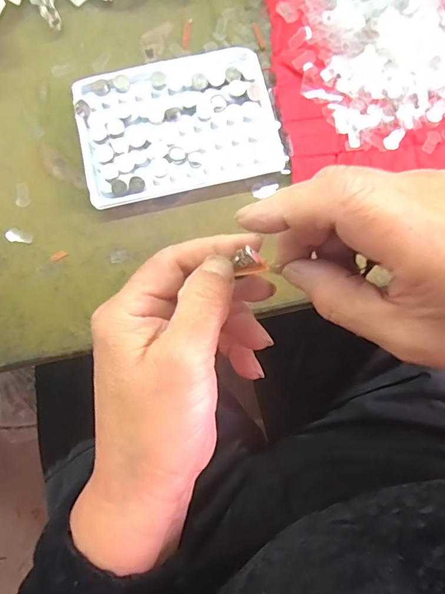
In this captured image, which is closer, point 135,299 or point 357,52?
point 135,299

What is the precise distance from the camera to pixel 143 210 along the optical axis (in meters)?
0.29

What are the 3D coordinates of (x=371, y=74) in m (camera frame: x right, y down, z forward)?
(0.104, -0.155, 0.302)

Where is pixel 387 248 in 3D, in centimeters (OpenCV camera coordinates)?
(5.3, -1.6, 13.8)

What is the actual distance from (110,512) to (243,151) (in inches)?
8.97

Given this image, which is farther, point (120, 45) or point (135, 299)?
point (120, 45)

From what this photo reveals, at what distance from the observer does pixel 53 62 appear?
31.7 centimetres

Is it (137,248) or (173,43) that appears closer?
(137,248)

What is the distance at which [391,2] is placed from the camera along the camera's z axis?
1.001ft

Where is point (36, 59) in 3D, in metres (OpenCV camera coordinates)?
(-0.136, -0.174, 0.318)

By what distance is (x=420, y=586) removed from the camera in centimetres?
14.9

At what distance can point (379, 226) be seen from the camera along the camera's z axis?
13.7cm

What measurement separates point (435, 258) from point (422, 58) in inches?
9.37

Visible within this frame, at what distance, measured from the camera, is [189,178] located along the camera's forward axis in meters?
0.29

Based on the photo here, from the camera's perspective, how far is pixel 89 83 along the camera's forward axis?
0.30 metres

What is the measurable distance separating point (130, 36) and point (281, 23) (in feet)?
0.36

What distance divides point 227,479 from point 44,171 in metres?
0.27

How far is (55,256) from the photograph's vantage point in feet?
0.94

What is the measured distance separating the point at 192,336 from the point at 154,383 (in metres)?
0.02

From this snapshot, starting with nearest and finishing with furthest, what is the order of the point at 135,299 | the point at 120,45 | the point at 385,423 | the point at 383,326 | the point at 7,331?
the point at 383,326
the point at 135,299
the point at 7,331
the point at 120,45
the point at 385,423

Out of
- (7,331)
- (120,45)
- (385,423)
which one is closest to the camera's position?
(7,331)

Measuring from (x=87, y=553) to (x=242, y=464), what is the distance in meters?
0.20

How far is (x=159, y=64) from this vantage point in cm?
29.8
